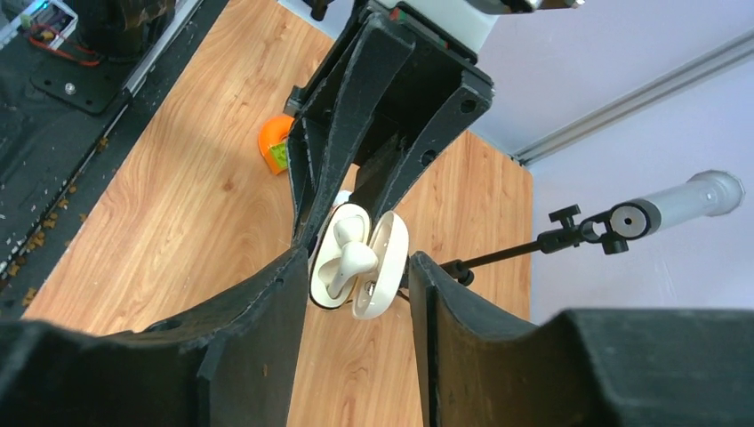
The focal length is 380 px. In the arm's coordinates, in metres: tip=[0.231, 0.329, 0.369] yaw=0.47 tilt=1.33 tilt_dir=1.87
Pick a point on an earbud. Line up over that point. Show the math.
Earbud: at (359, 261)
Going straight down, the gripper lands at: (321, 273)
Gap right in the image ≈ 0.012 m
Gap up in the image ≈ 0.003 m
Image right, in the arm's axes = (cos(yaw), sin(yaw)) = (cos(0.47), sin(0.47)) = (0.892, 0.453)
Image up, in the arm's axes = (-sin(yaw), cos(yaw)) = (-0.453, 0.892)
Move = gap right × image right + gap up × image up = 0.012 × (0.892, 0.453) + 0.003 × (-0.453, 0.892) = (0.009, 0.008) m
Goal = tip + move = (0.231, 0.329) + (0.009, 0.008) = (0.240, 0.337) m
Distance to move = √(0.009² + 0.008²) = 0.012 m
Lined up before the move (within 0.02 m)? 0.012 < 0.02, so yes
